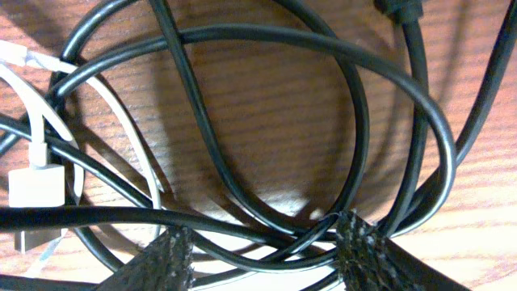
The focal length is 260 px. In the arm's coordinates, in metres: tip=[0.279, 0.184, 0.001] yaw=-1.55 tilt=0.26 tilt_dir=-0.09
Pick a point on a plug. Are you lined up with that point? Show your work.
Plug: at (36, 182)
Spot straight below the gripper: (255, 231)
Error right in the picture ≈ -0.075 m
Error up in the picture ≈ 0.023 m
Picture right, in the arm's axes = (cos(yaw), sin(yaw)) = (cos(-1.55), sin(-1.55)) = (0.021, -1.000)
Picture up, in the arm's axes = (-sin(yaw), cos(yaw)) = (1.000, 0.021)
Move = error right × picture right + error up × picture up = -0.075 × (0.021, -1.000) + 0.023 × (1.000, 0.021) = (0.021, 0.075) m
Goal = tip + move = (0.279, 0.184) + (0.021, 0.075) = (0.300, 0.259) m
Distance to move = √(0.021² + 0.075²) = 0.078 m
Lined up (within 0.02 m)? 0.078 ≥ 0.02, so no
